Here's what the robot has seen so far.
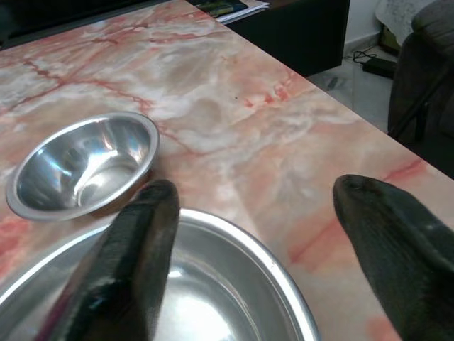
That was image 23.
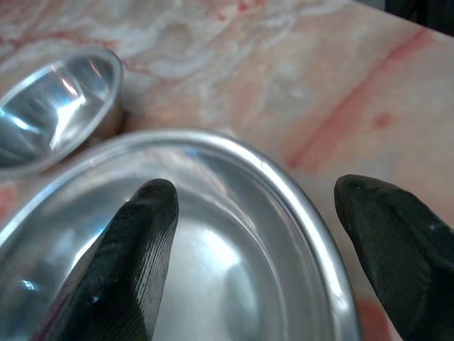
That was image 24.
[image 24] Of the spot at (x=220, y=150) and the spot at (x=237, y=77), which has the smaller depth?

That would be the spot at (x=220, y=150).

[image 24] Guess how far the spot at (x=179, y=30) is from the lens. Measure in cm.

29.4 centimetres.

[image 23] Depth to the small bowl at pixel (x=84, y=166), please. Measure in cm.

About 26.1 centimetres.

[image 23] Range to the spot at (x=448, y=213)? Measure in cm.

It's about 19.0 centimetres away.

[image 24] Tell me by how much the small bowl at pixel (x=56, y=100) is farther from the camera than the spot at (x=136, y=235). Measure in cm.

by 17.5 centimetres

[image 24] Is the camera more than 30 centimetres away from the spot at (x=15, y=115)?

Nope.

